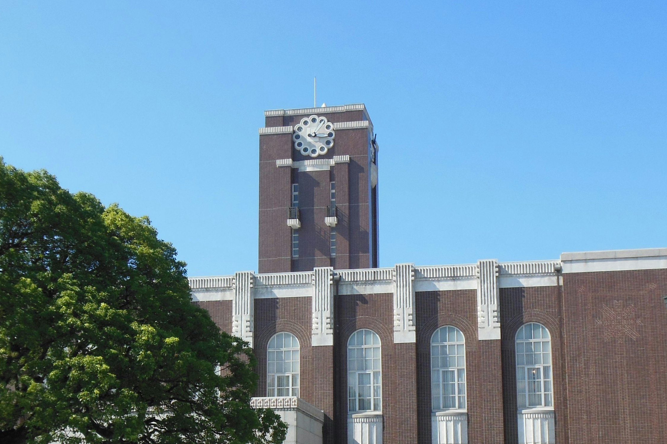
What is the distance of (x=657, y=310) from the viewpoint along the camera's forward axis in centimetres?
3892

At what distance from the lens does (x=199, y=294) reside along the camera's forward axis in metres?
43.0

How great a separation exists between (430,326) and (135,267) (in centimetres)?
1967

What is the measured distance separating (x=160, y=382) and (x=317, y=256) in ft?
107

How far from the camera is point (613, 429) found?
1508 inches

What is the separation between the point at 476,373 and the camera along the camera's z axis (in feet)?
132

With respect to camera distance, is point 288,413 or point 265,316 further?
point 265,316

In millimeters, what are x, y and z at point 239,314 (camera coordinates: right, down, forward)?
(-4205, 4159, 42420)

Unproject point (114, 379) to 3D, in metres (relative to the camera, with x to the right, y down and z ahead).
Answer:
(-4.77, 3.42, 20.54)

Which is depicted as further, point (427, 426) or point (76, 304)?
point (427, 426)

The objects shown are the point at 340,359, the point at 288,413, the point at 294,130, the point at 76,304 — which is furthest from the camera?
the point at 294,130

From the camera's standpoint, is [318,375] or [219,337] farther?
[318,375]

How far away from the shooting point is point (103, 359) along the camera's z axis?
21.1 meters

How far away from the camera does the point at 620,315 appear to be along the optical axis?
3925cm

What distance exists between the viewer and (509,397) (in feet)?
131

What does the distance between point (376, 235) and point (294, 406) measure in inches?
1056

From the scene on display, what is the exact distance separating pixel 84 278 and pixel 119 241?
207 cm

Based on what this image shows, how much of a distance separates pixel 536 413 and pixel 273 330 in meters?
12.0

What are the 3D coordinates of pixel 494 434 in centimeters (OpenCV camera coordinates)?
(673, 885, 3939)

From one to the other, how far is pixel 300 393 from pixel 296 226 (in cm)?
1562

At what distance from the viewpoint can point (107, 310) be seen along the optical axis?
21.4 meters

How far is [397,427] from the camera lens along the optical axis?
40.2 meters

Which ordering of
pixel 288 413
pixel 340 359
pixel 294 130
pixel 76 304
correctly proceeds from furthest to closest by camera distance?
pixel 294 130 → pixel 340 359 → pixel 288 413 → pixel 76 304
